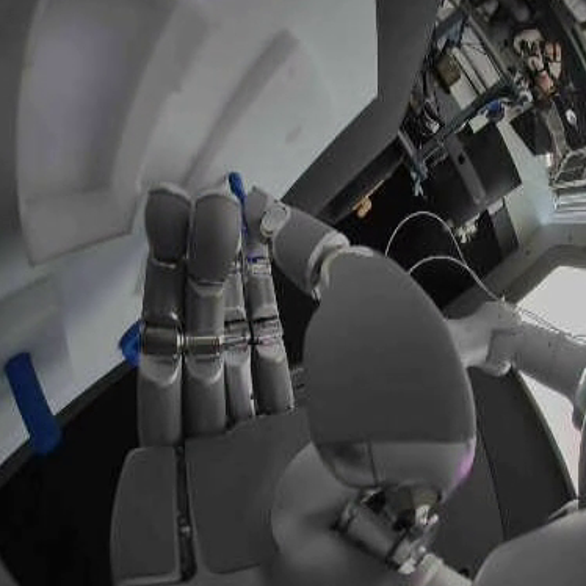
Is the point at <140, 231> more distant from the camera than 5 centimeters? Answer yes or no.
yes
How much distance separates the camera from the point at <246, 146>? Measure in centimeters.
11.2
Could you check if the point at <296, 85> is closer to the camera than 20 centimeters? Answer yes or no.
yes
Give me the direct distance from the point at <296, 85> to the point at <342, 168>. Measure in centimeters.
31.0
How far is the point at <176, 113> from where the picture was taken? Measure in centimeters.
6.1
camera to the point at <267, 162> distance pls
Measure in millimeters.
147
